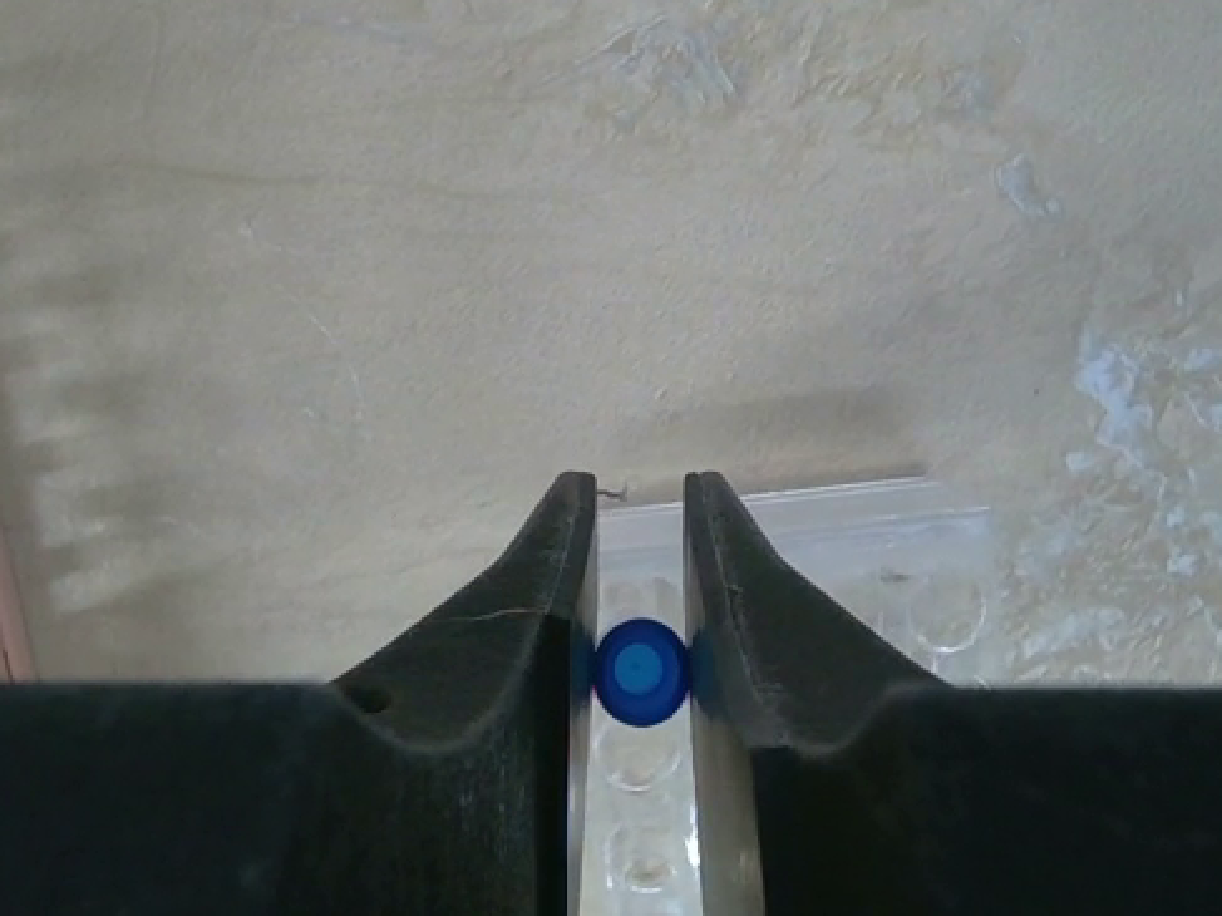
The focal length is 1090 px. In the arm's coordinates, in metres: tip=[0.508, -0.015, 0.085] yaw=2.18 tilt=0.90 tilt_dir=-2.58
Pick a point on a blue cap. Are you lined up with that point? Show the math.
Blue cap: pixel (643, 671)
Spot straight below the gripper: (623, 457)
Offset right in the image ≈ -0.001 m
Offset up in the image ≈ -0.016 m
Image right, in the arm's axes = (cos(yaw), sin(yaw)) = (cos(2.18), sin(2.18)) = (-0.572, 0.820)
Image up, in the arm's axes = (-sin(yaw), cos(yaw)) = (-0.820, -0.572)
Move = offset right × image right + offset up × image up = -0.001 × (-0.572, 0.820) + (-0.016) × (-0.820, -0.572) = (0.014, 0.008) m
Goal = tip + move = (0.508, -0.015) + (0.014, 0.008) = (0.522, -0.007) m
Length of the move = √(0.014² + 0.008²) = 0.016 m
Lined up (within 0.02 m)? 0.016 < 0.02, so yes
